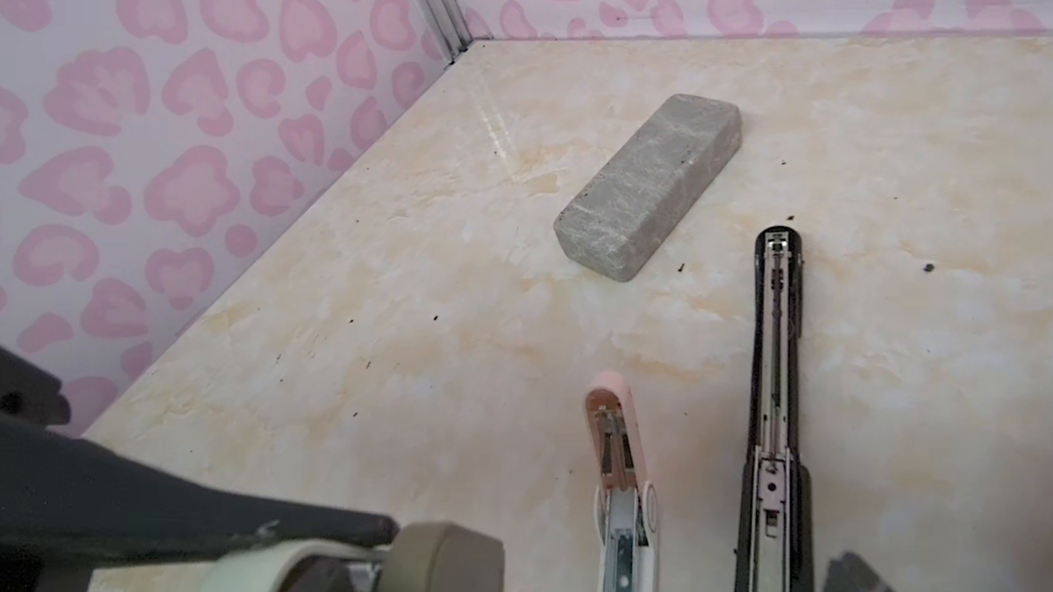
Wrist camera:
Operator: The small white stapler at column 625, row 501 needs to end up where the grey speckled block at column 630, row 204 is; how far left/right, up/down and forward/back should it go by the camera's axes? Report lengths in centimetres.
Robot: 1.3 right, 14.7 up, 12.2 forward
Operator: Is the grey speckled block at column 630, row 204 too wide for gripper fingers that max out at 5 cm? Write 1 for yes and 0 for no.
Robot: 1
